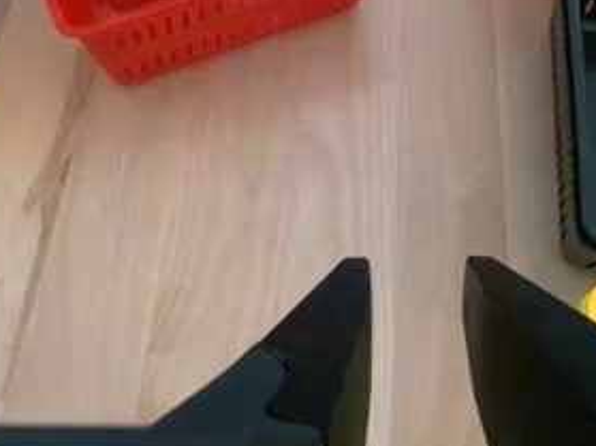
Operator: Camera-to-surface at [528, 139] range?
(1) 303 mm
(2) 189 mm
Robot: (1) 303 mm
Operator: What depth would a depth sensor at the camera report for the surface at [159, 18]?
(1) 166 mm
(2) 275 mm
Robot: (2) 275 mm
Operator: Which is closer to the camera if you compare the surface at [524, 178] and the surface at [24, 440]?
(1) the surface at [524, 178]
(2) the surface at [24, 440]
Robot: (2) the surface at [24, 440]
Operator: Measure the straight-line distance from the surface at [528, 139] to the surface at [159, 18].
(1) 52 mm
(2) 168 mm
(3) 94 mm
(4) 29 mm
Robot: (2) 168 mm
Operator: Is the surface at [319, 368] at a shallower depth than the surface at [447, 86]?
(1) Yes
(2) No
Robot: (1) Yes
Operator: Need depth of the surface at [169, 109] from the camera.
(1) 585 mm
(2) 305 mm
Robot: (2) 305 mm
